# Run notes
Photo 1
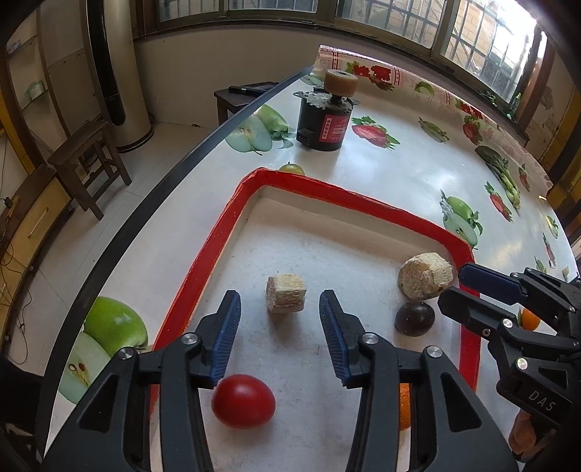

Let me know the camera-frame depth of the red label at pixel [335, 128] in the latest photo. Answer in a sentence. The depth is 0.215 m.
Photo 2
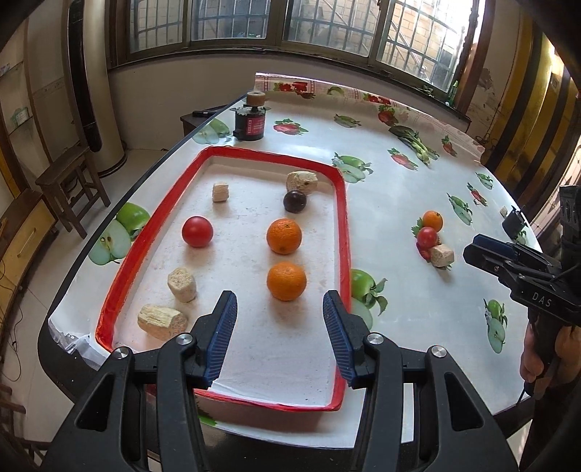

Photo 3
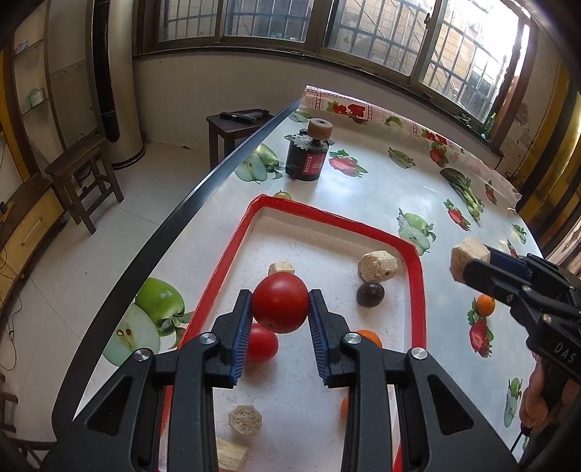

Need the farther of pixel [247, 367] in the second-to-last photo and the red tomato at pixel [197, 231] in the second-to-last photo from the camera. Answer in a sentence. The red tomato at pixel [197, 231] in the second-to-last photo sits farther back.
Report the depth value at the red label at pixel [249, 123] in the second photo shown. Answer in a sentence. The depth is 0.365 m.
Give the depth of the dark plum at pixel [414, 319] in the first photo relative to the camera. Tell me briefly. Roughly 0.118 m from the viewpoint.
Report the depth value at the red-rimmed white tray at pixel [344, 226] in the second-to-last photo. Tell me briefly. Estimated at 0.243 m.
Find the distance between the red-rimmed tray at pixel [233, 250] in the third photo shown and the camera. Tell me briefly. 0.206 m.
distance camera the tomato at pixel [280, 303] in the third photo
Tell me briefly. Estimated at 0.103 m.
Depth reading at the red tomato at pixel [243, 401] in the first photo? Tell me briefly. 0.084 m.
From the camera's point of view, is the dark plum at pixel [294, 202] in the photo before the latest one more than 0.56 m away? No
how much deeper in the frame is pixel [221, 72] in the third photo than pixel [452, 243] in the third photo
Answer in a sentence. Depth difference is 0.825 m.
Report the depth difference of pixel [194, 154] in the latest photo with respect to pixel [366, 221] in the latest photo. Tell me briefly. Around 1.339 m, I think.
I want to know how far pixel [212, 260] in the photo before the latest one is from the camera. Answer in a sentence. It's roughly 0.221 m from the lens.
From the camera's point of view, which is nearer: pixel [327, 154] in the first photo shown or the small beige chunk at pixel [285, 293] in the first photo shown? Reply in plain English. The small beige chunk at pixel [285, 293] in the first photo shown, by the look of it.
